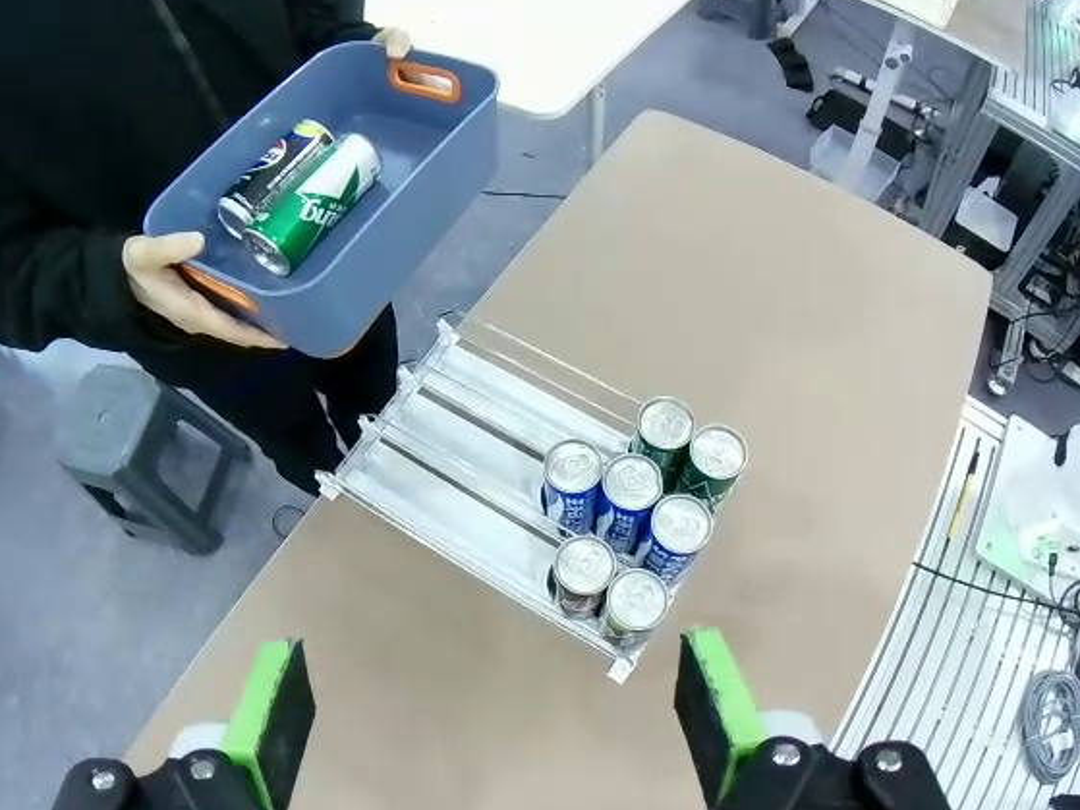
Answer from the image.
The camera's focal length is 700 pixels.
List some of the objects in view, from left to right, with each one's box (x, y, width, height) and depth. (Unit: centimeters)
- gray plastic stool: [60, 365, 191, 190]; 136.3 cm
- black soda can: [216, 120, 118, 118]; 54.0 cm
- green soda can: [243, 133, 140, 143]; 51.7 cm
- silver rack: [319, 319, 324, 363]; 75.0 cm
- blue soda can: [541, 439, 62, 95]; 58.3 cm
- blue soda can: [597, 454, 66, 105]; 57.8 cm
- green soda can: [630, 396, 64, 97]; 59.9 cm
- blue soda can: [641, 495, 72, 93]; 55.6 cm
- green soda can: [676, 425, 72, 87]; 57.9 cm
- clear plastic container: [810, 126, 90, 77]; 206.6 cm

